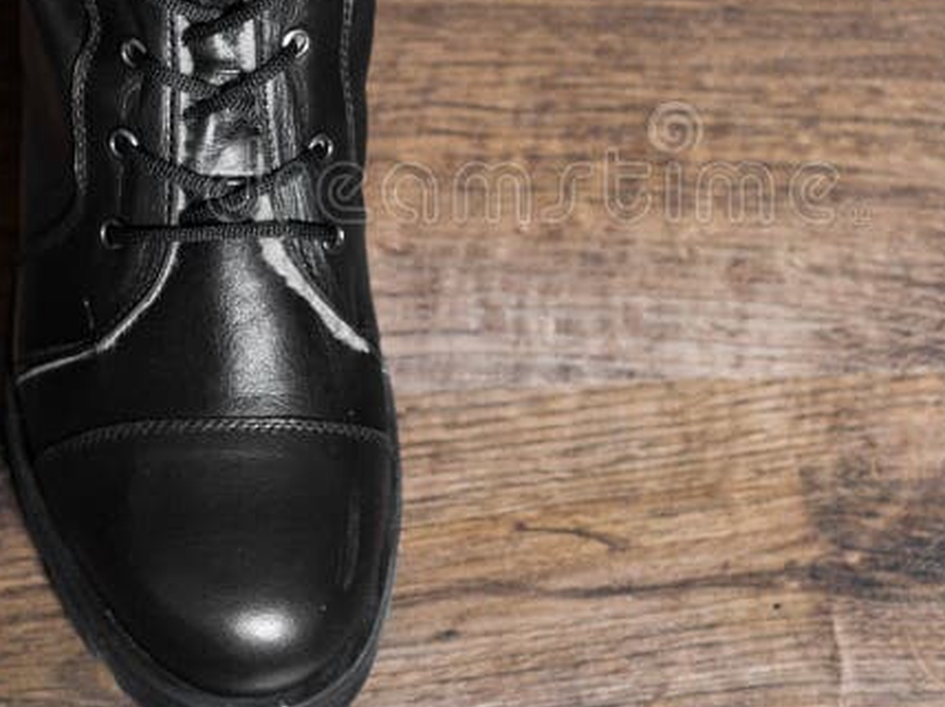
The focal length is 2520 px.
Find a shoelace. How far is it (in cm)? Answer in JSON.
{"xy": [208, 14], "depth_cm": 62.2}
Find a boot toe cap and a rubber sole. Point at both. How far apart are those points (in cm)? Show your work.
Boot toe cap: pixel (232, 545), depth ≈ 62.8 cm
Rubber sole: pixel (164, 681), depth ≈ 63.3 cm
Gap in the image plane ≈ 3.9 cm
Depth gap = 63.3 - 62.8 = 0.5 cm
Distance = √(gap in the image plane² + depth gap²) = √(3.9² + 0.5²) = 3.9 cm
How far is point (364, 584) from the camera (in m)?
0.644
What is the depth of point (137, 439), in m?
0.638
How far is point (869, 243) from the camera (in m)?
0.720
